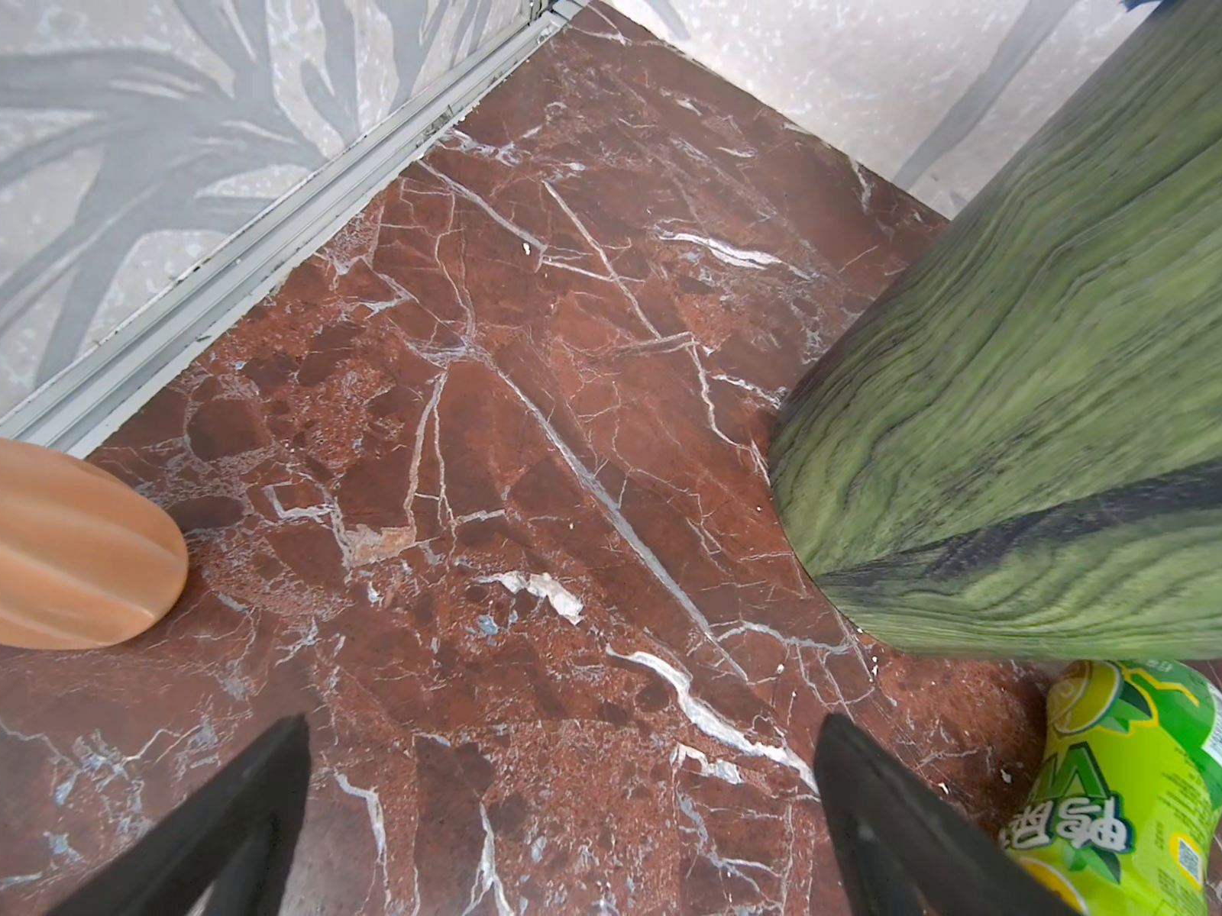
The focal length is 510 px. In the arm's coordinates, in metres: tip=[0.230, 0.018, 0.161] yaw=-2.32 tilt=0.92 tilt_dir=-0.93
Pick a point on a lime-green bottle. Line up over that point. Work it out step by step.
Lime-green bottle: pixel (1146, 758)
Where the gripper would land: (477, 728)
Error right in the image ~ 0.314 m
Error up in the image ~ -0.016 m
Image right, in the arm's axes = (cos(yaw), sin(yaw)) = (cos(-2.32), sin(-2.32)) = (-0.681, -0.732)
Image up, in the arm's axes = (-sin(yaw), cos(yaw)) = (0.732, -0.681)
Move = error right * image right + error up * image up = 0.314 * (-0.681, -0.732) + (-0.016) * (0.732, -0.681) = (-0.226, -0.219) m
Goal = tip + move = (0.230, 0.018) + (-0.226, -0.219) = (0.004, -0.201) m
Distance to move = sqrt((-0.226)**2 + (-0.219)**2) = 0.315 m
Lined up before the move (within 0.02 m)? 0.315 >= 0.02, so no
